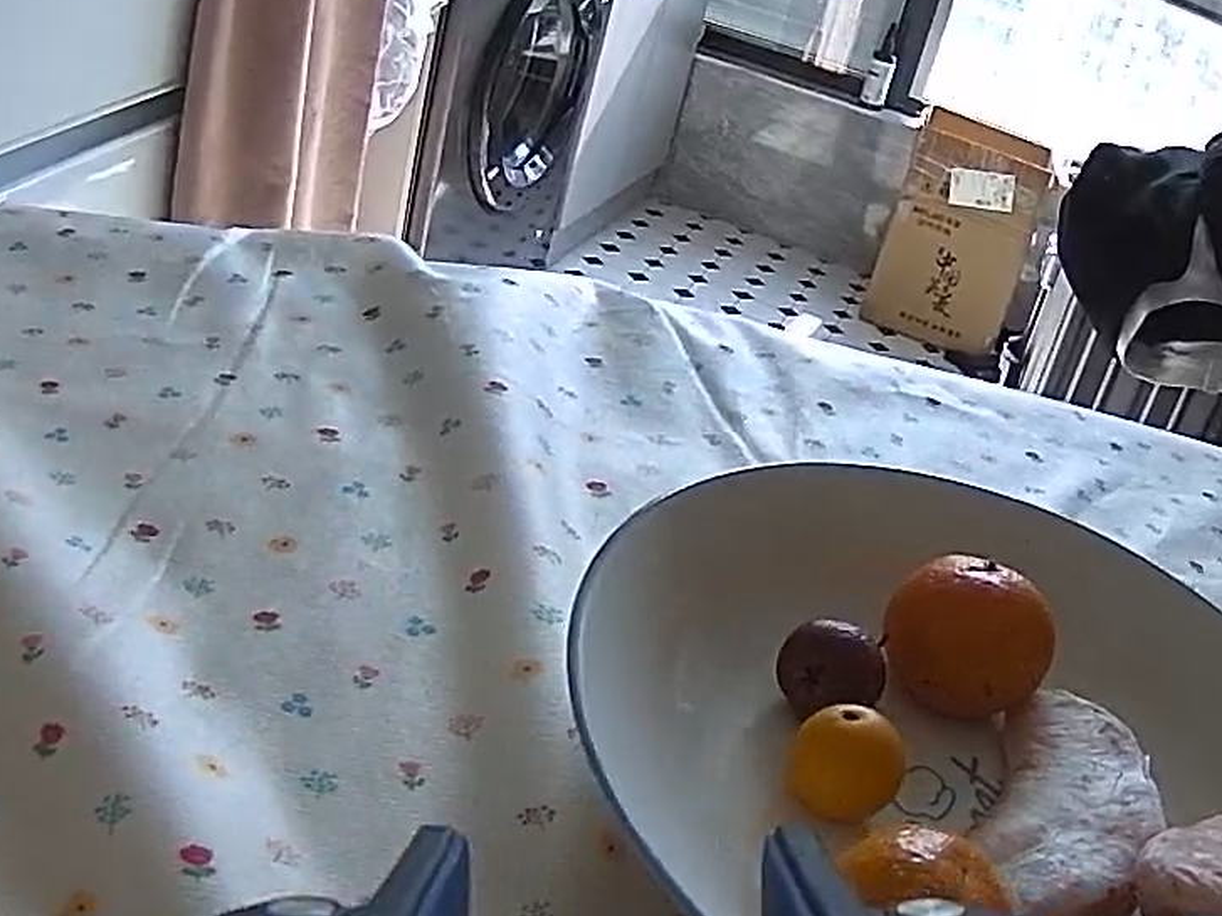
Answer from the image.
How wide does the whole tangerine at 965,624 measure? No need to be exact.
45 mm.
